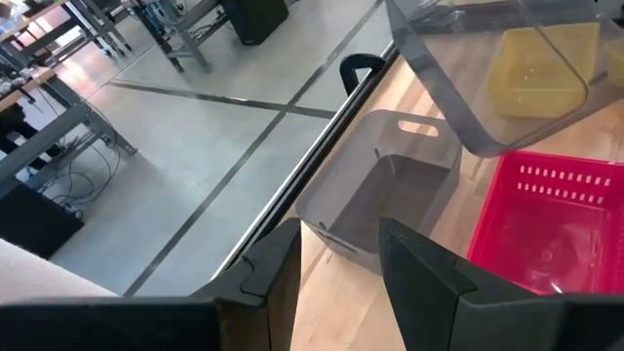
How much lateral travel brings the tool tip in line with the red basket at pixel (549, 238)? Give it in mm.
right: 235 mm
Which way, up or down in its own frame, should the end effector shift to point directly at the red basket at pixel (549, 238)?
down
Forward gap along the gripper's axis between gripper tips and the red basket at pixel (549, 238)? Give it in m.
~0.190 m
